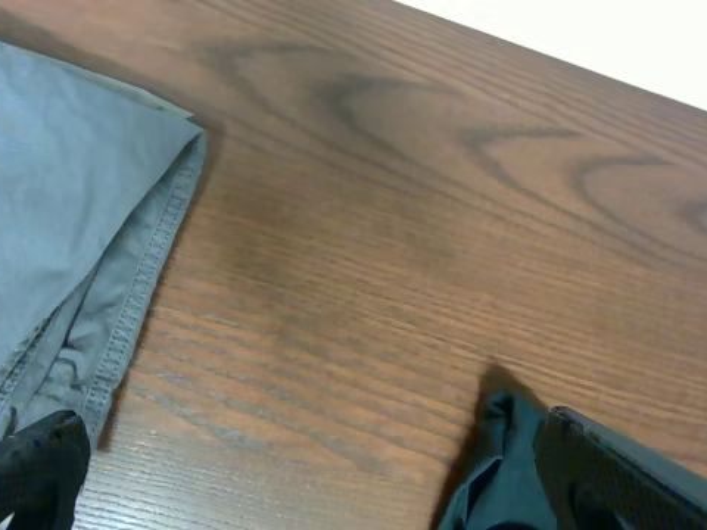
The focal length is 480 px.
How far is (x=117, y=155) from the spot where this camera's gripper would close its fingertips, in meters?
0.203

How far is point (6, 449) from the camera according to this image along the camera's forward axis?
67 mm

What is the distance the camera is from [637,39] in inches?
15.35

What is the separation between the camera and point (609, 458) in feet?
0.256

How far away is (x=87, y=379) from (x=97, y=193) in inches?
3.84

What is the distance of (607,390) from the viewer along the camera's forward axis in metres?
0.360

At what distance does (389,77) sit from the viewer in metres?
0.367

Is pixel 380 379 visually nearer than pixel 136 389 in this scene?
No

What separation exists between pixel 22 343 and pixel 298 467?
0.169m

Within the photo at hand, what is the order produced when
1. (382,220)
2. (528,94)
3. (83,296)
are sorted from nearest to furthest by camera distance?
1. (83,296)
2. (382,220)
3. (528,94)

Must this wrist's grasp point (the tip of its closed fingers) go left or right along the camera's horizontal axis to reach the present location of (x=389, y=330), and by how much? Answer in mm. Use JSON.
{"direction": "right", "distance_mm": 33}

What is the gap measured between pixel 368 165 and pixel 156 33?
0.578 ft

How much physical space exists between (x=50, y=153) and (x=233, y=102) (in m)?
0.135

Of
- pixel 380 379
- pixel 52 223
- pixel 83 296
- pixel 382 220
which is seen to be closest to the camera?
pixel 52 223

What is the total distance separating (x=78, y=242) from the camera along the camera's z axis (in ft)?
0.735

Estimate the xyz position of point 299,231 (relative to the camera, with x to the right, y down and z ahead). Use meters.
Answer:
(-0.037, -0.022, 0.322)

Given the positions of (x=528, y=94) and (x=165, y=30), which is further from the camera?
(x=528, y=94)

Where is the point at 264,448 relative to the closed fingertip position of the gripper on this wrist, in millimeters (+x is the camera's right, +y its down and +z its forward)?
(-46, 78, 193)

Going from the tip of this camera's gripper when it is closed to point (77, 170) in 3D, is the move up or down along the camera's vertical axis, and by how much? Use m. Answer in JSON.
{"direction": "up", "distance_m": 0.082}

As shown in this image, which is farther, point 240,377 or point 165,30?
point 165,30

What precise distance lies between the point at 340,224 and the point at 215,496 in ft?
0.619

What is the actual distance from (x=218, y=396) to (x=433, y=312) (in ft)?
0.504

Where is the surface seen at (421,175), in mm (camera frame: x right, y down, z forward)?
(49, -65, 357)

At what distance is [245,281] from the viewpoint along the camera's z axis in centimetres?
30.5

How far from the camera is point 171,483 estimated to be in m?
0.269

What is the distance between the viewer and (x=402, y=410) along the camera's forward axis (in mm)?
316

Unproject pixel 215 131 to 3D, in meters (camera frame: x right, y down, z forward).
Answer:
(-0.095, -0.091, 0.321)
